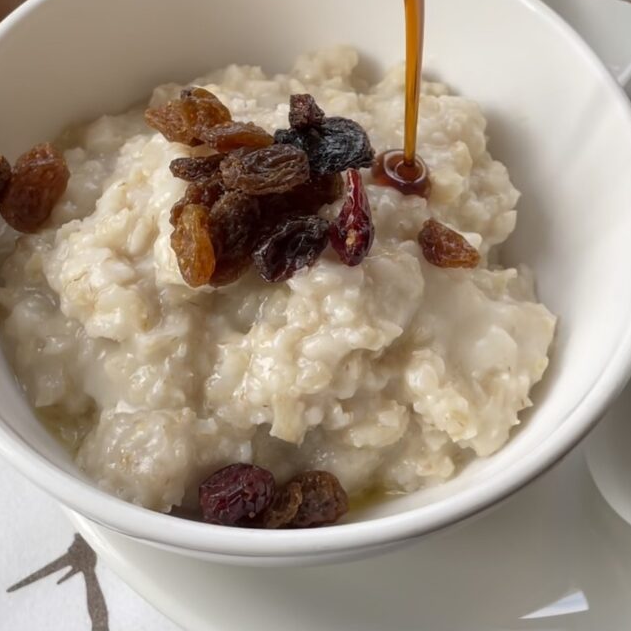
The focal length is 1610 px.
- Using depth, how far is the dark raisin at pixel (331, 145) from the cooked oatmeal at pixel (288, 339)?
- roughly 0.038 meters
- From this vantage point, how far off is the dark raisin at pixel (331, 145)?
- roughly 0.290 meters
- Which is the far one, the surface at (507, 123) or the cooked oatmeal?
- the surface at (507, 123)
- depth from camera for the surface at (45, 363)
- roughly 0.285 meters
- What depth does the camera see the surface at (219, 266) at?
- roughly 0.276 meters
